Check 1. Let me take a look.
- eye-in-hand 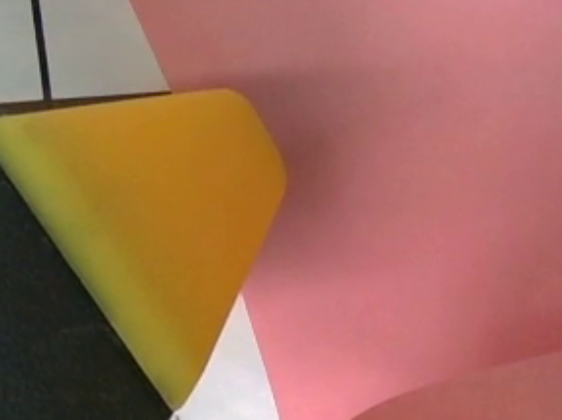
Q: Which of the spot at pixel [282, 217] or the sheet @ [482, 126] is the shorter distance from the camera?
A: The sheet @ [482, 126]
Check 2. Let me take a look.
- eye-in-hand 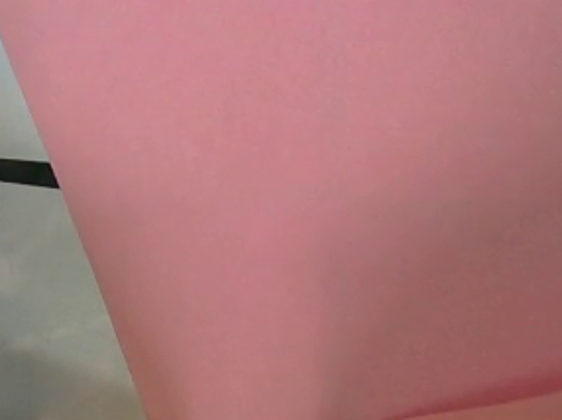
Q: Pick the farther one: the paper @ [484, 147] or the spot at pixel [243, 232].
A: The spot at pixel [243, 232]
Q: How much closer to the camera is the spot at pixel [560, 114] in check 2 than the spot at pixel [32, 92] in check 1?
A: 117 millimetres
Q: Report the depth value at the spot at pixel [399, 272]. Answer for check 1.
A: 113 millimetres
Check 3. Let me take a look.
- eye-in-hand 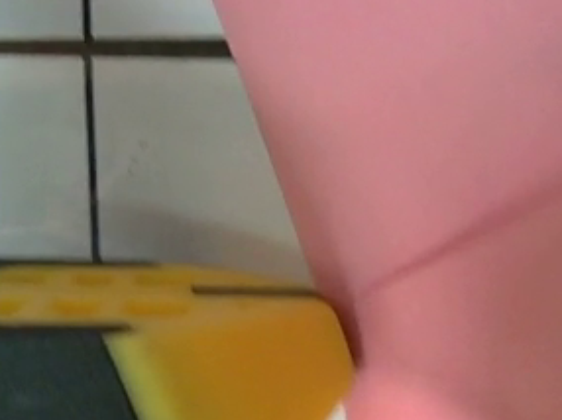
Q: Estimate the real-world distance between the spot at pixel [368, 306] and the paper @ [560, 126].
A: 42 millimetres
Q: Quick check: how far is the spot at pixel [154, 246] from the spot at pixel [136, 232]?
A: 6 millimetres
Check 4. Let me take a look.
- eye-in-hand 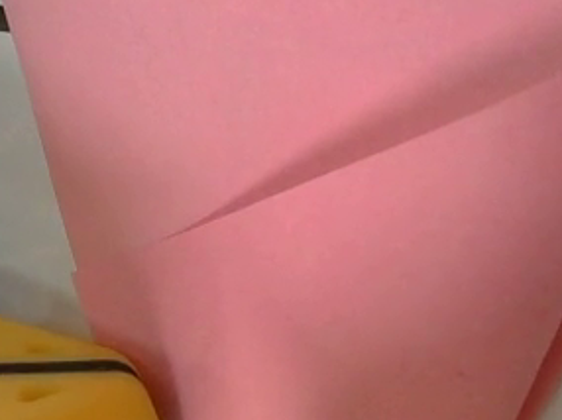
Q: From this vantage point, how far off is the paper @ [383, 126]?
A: 81 millimetres
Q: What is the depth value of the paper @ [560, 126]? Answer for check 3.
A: 97 millimetres
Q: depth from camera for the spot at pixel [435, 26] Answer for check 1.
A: 103 millimetres
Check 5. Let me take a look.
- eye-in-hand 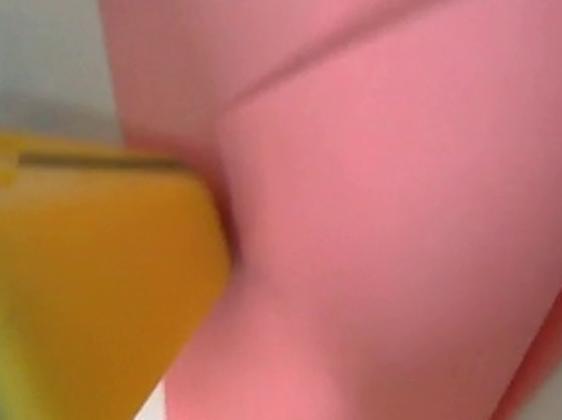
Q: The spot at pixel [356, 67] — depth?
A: 88 millimetres
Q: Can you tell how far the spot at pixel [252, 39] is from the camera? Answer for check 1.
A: 127 millimetres
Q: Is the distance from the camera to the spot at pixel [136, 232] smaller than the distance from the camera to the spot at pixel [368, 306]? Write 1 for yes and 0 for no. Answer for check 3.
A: 0
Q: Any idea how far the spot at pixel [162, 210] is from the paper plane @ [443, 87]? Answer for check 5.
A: 34 millimetres
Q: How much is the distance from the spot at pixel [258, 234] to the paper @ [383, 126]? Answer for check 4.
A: 21 millimetres
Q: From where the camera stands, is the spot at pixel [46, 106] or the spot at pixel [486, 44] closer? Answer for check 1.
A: The spot at pixel [486, 44]
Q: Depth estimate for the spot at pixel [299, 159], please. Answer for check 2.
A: 86 millimetres
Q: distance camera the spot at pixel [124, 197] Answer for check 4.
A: 110 millimetres
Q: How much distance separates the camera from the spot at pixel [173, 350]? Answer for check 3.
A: 100 millimetres
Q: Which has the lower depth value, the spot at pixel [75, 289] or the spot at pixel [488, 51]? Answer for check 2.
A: The spot at pixel [488, 51]
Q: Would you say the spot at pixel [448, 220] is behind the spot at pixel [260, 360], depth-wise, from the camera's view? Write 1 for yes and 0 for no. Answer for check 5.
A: 0
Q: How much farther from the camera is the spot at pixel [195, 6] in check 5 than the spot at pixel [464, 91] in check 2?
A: 33 millimetres
